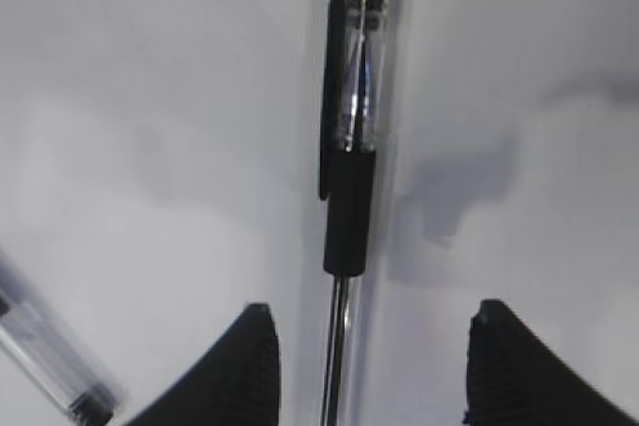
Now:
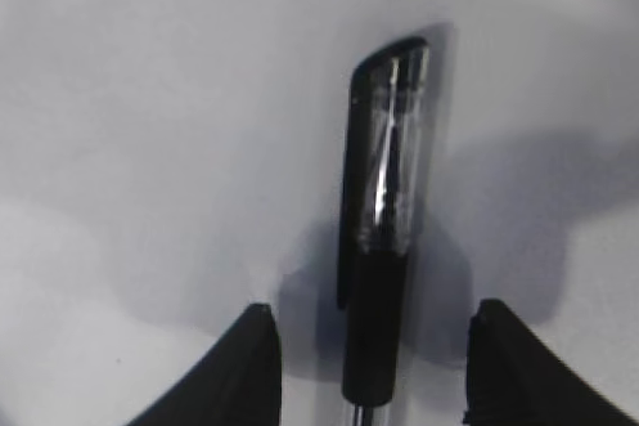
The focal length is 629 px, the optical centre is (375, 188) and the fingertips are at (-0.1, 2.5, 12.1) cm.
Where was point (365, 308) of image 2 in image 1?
[342, 198]
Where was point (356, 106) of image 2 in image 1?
[333, 24]
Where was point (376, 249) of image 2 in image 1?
[349, 144]
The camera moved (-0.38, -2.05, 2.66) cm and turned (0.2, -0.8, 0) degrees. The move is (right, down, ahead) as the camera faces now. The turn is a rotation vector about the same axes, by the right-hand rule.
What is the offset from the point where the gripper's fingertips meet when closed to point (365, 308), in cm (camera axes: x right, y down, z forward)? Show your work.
Match in image 1: (342, 198)
Lens distortion: small
With the camera's turn undone = (342, 198) rotated by (-0.2, 0.8, 0) degrees = (351, 200)
Disparity in y = 200 - 308 = -108 px
Pixels from centre = 200 - 188 = 12 px
Depth = (focal length * move down - pixels from centre * move ahead) / disparity = (629 * (-2.05) - 12 * 2.66) / (-108) = (-1289.45 - 31.92) / (-108) = -1321.37 / (-108) = 12.2 cm
Right of the camera = (x - centre x) * depth / focal length = (365 - 375) * 12.2 / 629 = -0.2 cm
Down from the camera = (y - centre y) * depth / focal length = (308 - 188) * 12.2 / 629 = 2.3 cm
From the fingertips = (right, down, depth) - fingertips = (-0.2, 2.3, 12.2) - (-0.1, 2.5, 12.1) = (-0.1, -0.2, 0.1) cm
If I closed now, would that point be between the fingertips? yes
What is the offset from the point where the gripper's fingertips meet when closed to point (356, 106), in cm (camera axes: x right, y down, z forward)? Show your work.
Match in image 1: (333, 24)
Lens distortion: small
With the camera's turn undone = (333, 24) rotated by (-0.2, 0.8, 0) degrees = (342, 26)
Disparity in y = 26 - 106 = -80 px
Pixels from centre = 26 - 188 = -162 px
Depth = (focal length * move down - pixels from centre * move ahead) / disparity = (629 * (-2.05) - (-162) * 2.66) / (-80) = (-1289.45 - (-430.92)) / (-80) = -858.53 / (-80) = 10.7 cm
Right of the camera = (x - centre x) * depth / focal length = (356 - 375) * 10.7 / 629 = -0.3 cm
Down from the camera = (y - centre y) * depth / focal length = (106 - 188) * 10.7 / 629 = -1.4 cm
From the fingertips = (right, down, depth) - fingertips = (-0.3, -1.4, 10.7) - (-0.1, 2.5, 12.1) = (-0.2, -3.9, -1.4) cm
If I closed now, would that point be between the fingertips? no
